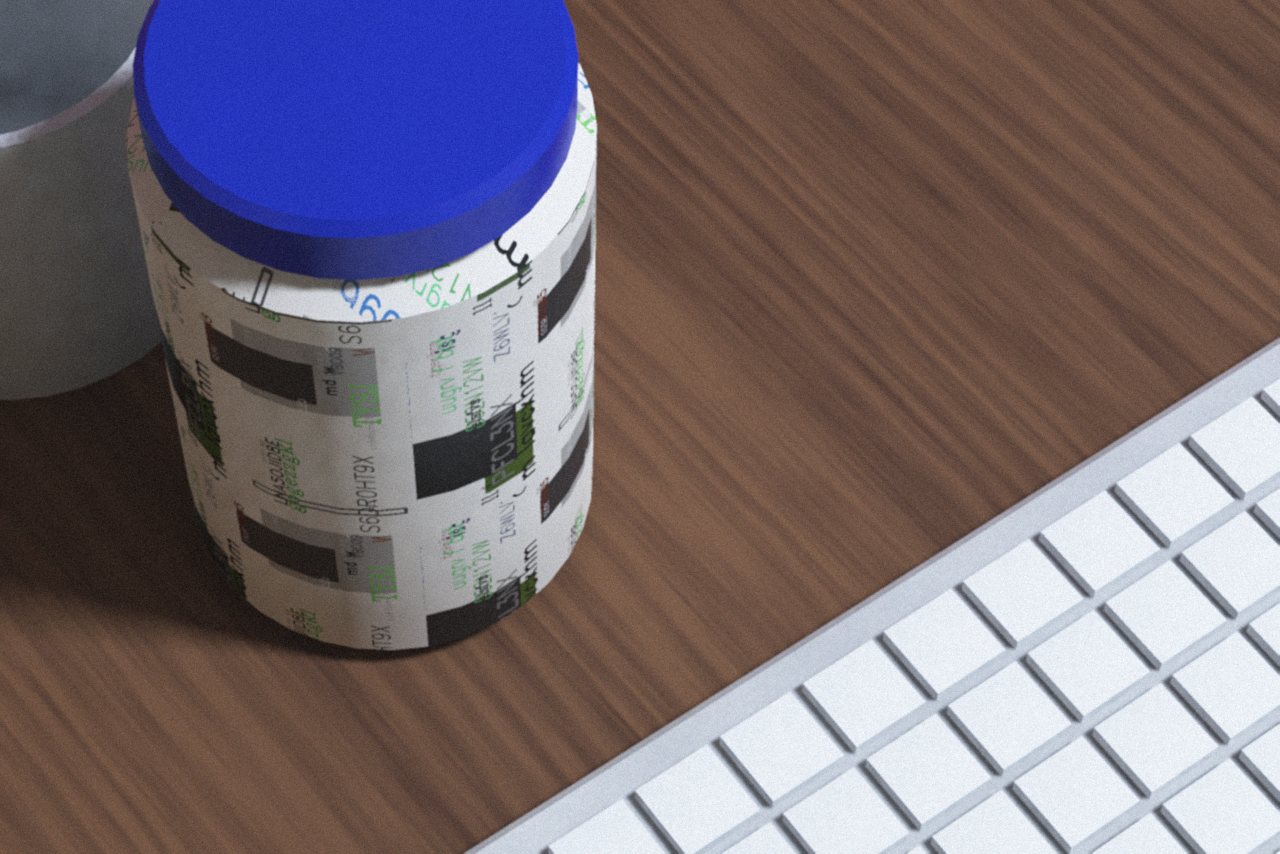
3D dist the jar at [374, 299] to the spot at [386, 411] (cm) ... 2.9
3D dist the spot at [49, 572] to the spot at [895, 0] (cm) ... 22.7
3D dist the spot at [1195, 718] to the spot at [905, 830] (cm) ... 6.0
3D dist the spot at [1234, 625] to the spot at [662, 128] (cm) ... 16.8
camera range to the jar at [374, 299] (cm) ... 48.7
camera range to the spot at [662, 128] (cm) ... 65.5
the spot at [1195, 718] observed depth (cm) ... 56.3
